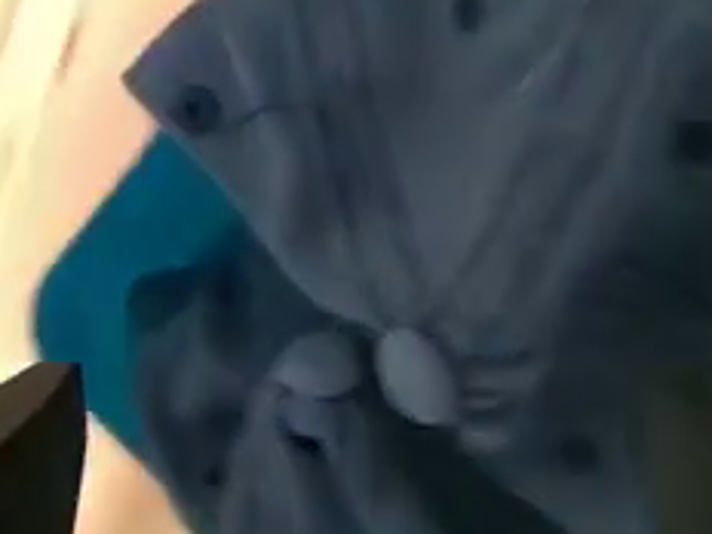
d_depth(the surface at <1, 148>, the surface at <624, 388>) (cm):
13
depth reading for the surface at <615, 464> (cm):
20
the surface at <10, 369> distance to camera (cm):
33
